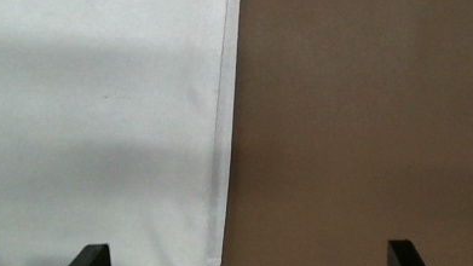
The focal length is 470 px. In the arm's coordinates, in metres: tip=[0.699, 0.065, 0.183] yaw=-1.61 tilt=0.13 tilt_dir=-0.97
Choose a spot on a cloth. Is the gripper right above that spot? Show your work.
Cloth: pixel (62, 52)
Spot straight below the gripper: (240, 149)
Offset right in the picture ≈ -0.122 m
Offset up in the picture ≈ 0.073 m
Picture right, in the arm's axes = (cos(yaw), sin(yaw)) = (cos(-1.61), sin(-1.61)) = (-0.039, -0.999)
Picture up, in the arm's axes = (-sin(yaw), cos(yaw)) = (0.999, -0.039)
Move = offset right × picture right + offset up × picture up = -0.122 × (-0.039, -0.999) + 0.073 × (0.999, -0.039) = (0.078, 0.119) m
Goal = tip + move = (0.699, 0.065) + (0.078, 0.119) = (0.777, 0.184) m
Length of the move = √(0.078² + 0.119²) = 0.142 m
Lined up (within 0.02 m)? 0.142 ≥ 0.02, so no
